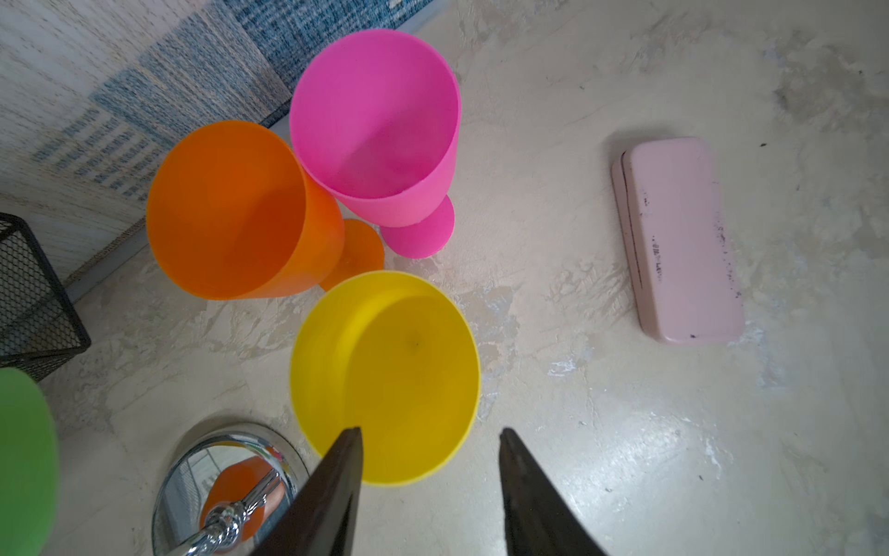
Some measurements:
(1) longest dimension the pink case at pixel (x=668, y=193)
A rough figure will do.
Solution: Approx. 16 cm.
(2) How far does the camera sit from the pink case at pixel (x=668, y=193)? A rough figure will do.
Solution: Approx. 27 cm.
